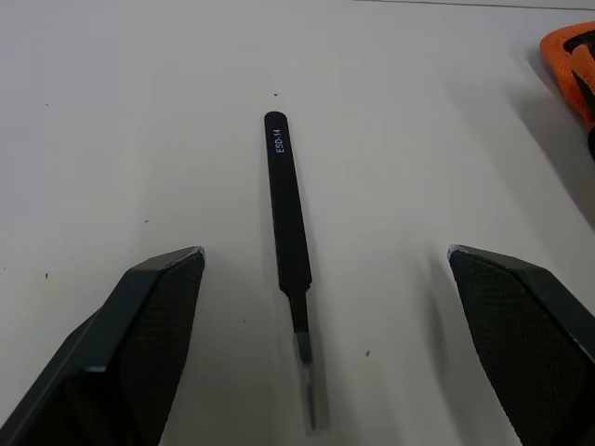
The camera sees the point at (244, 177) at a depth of 0.12 m.
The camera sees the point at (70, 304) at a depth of 0.09 m.
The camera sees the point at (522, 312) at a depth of 0.07 m.
